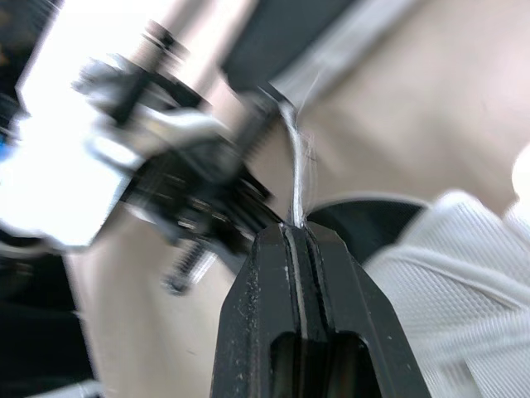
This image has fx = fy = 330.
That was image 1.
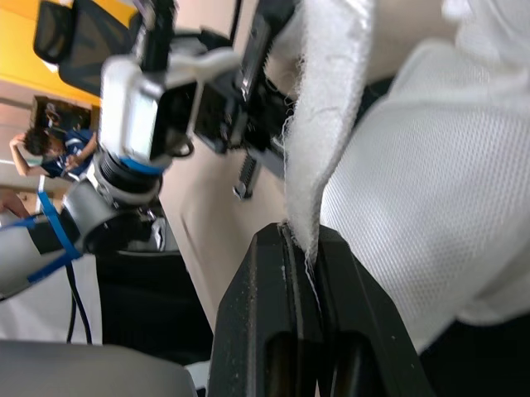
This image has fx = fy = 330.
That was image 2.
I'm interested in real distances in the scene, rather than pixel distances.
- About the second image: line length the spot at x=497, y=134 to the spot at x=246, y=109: 12.5 cm
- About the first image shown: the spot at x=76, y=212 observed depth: 12.0 cm
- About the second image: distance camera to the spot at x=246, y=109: 18.7 cm
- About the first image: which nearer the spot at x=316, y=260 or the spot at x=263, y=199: The spot at x=316, y=260
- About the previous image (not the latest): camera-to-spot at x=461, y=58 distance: 15.9 cm
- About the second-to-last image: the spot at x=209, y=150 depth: 13.9 cm
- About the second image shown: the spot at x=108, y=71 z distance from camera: 15.0 cm
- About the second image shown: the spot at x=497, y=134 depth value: 10.2 cm
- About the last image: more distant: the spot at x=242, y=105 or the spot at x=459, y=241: The spot at x=242, y=105
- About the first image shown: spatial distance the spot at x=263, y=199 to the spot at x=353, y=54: 9.7 cm
